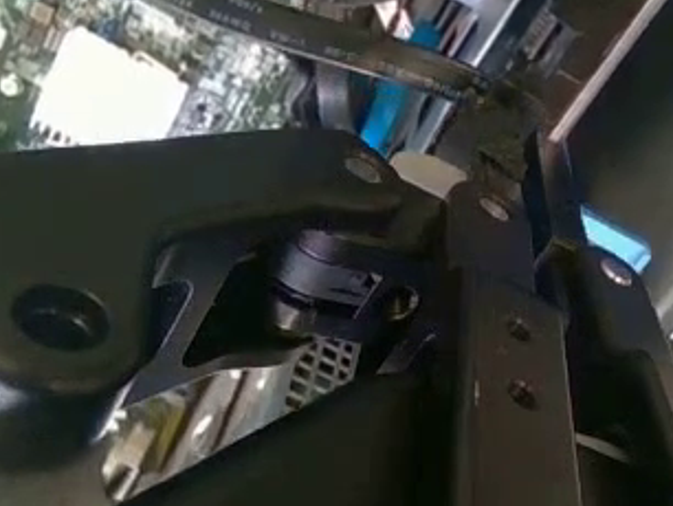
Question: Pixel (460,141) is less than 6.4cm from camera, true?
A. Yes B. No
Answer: B.

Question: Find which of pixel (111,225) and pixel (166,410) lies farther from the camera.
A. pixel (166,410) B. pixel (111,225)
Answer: A.

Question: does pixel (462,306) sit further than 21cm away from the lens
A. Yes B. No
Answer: B.

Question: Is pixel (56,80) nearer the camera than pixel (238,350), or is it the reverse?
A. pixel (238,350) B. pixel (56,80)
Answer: A.

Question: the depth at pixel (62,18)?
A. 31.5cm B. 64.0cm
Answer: A.

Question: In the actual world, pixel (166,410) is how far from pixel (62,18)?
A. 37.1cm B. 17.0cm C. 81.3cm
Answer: B.

